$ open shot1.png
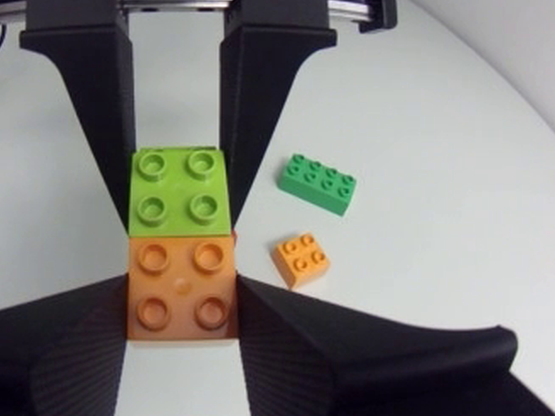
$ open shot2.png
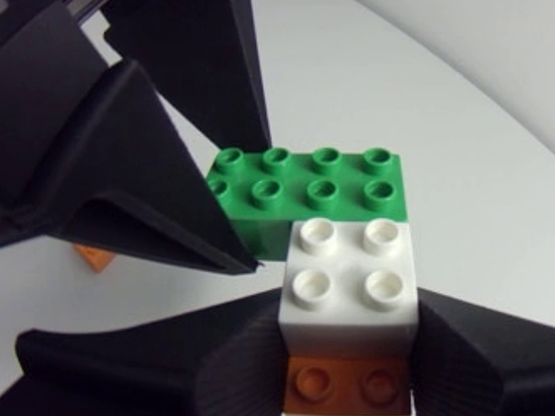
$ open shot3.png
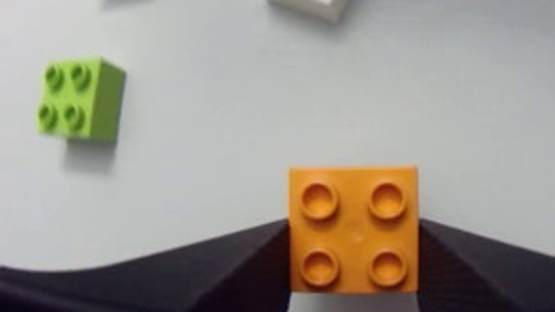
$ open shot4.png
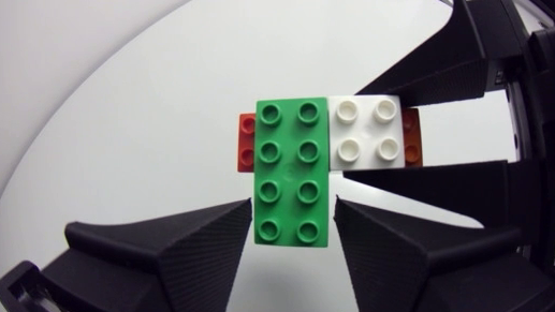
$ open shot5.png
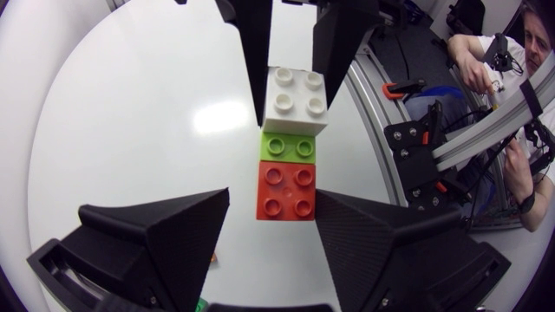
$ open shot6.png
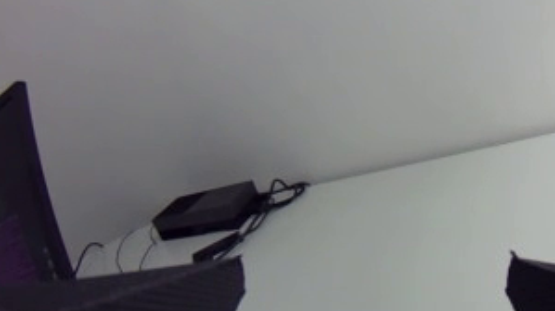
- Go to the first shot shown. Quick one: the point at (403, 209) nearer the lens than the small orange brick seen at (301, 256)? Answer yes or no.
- no
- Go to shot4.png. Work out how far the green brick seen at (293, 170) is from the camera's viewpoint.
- 0.096 m.
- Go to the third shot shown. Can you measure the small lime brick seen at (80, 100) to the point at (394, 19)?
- The distance is about 0.123 m.
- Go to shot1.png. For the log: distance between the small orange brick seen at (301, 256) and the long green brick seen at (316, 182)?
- Around 0.078 m, point to point.
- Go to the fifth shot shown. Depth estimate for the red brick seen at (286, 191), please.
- 0.099 m from the camera.
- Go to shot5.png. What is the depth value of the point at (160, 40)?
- 0.373 m, roughly.
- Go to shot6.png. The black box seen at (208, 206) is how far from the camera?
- Estimated at 0.881 m.
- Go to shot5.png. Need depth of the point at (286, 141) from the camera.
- Close to 0.107 m.
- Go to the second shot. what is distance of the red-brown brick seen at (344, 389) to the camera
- Its depth is about 0.087 m.
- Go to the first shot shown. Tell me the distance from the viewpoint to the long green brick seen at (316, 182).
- Close to 0.333 m.
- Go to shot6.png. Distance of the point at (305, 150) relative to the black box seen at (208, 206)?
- 0.235 m
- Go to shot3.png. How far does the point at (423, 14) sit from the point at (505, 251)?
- Best guess: 0.101 m.
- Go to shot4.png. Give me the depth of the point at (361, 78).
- That's 0.355 m.
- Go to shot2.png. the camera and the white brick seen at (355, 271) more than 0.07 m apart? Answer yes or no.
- yes
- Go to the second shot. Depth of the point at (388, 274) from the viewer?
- That's 0.086 m.
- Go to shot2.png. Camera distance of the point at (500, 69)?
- Depth: 0.517 m.
